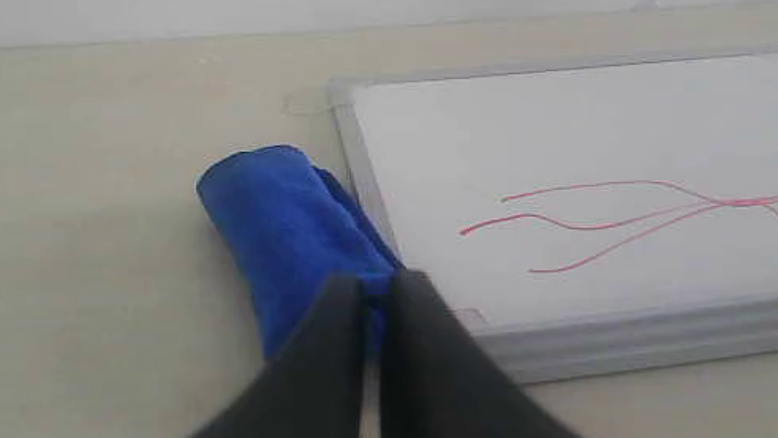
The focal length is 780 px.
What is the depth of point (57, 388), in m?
0.353
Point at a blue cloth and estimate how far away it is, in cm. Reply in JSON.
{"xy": [291, 239], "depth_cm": 37.6}
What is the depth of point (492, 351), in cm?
36.2
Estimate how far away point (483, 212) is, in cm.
45.4
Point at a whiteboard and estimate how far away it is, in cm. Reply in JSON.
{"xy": [617, 154], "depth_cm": 51.1}
